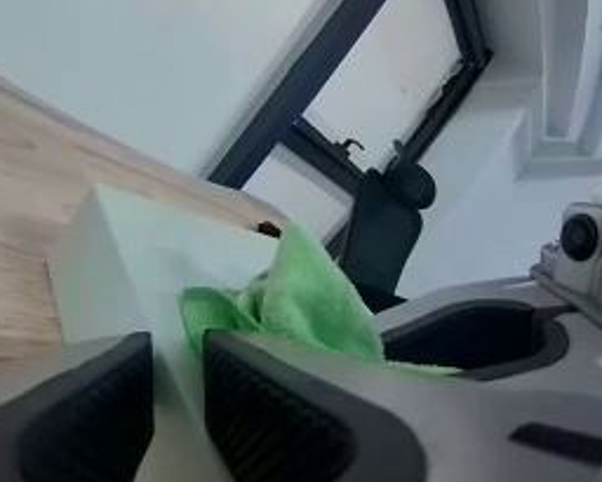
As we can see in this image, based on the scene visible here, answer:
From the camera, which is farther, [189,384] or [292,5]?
[292,5]

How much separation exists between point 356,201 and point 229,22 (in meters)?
0.656

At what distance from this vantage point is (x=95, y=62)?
0.589 metres

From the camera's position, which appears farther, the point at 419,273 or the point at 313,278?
the point at 419,273

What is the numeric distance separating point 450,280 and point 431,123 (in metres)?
0.674

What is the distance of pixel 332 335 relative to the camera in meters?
0.122

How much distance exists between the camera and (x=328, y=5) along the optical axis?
87.4 cm

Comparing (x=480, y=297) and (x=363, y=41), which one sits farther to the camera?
(x=363, y=41)

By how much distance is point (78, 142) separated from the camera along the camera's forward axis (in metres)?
0.286

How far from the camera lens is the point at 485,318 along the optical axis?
0.153 metres

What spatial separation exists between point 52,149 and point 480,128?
66.44 inches

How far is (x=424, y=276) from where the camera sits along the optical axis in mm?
1635

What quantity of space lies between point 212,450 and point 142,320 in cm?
4.9

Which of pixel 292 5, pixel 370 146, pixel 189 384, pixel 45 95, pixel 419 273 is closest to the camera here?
pixel 189 384

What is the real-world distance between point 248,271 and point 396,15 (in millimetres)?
1158

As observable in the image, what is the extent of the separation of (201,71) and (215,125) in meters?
0.171

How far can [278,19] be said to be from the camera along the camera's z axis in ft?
2.672

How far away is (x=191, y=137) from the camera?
89.1 centimetres

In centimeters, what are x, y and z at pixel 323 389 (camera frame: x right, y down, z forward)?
(0.6, 3.4, 8.6)

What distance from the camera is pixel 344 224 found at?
1730 mm

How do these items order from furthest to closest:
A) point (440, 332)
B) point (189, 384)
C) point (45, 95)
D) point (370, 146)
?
point (370, 146), point (45, 95), point (440, 332), point (189, 384)

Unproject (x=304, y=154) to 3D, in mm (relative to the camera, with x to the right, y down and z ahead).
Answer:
(19, -280, 1165)

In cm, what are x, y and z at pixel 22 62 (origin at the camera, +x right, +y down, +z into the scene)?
(-52.7, -34.2, 48.7)
